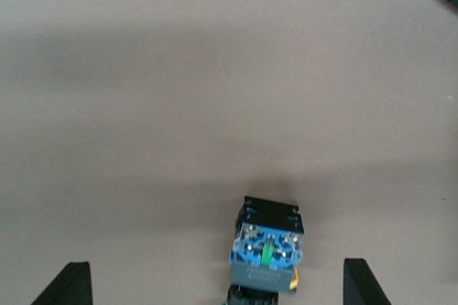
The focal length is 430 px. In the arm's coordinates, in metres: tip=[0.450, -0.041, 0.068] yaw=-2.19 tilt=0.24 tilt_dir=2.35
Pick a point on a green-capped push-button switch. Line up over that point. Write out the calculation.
Green-capped push-button switch: pixel (263, 282)
Going straight down, the gripper lands at: (233, 174)
Error right in the image: about 0.017 m
Error up in the image: about -0.048 m
Image right, in the arm's axes = (cos(yaw), sin(yaw)) = (cos(-2.19), sin(-2.19)) = (-0.580, -0.814)
Image up, in the arm's axes = (-sin(yaw), cos(yaw)) = (0.814, -0.580)
Move = error right * image right + error up * image up = 0.017 * (-0.580, -0.814) + (-0.048) * (0.814, -0.580) = (-0.049, 0.014) m
Target = tip + move = (0.450, -0.041) + (-0.049, 0.014) = (0.401, -0.027) m
Length of the move = sqrt((-0.049)^2 + 0.014^2) = 0.051 m
Lined up before the move (within 0.02 m)? 0.051 >= 0.02, so no
